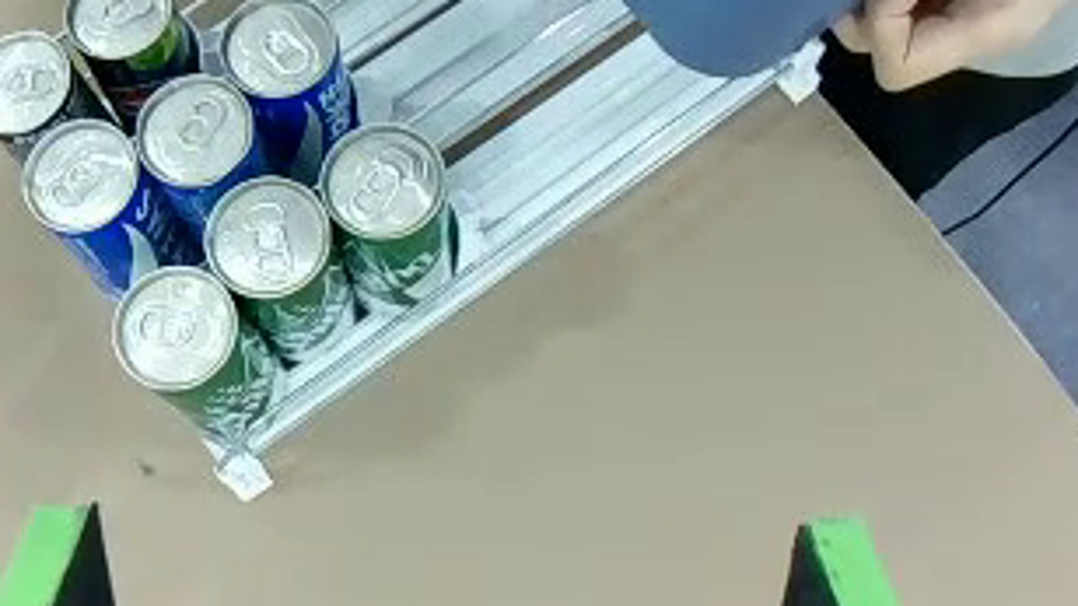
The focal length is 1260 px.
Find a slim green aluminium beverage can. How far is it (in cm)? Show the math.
Pixel: (383, 187)
Edges: (343, 231), (445, 196)
Span in pixels = sqrt((445 - 343)**2 + (231 - 196)**2) = 108 px
True span ~ 4.4 cm
Distance from the camera = focal length * true span / span in pixels = 1260 * 4.4 / 108 = 51.3 cm
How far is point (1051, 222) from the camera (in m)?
1.560
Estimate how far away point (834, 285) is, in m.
0.636
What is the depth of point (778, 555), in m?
0.589
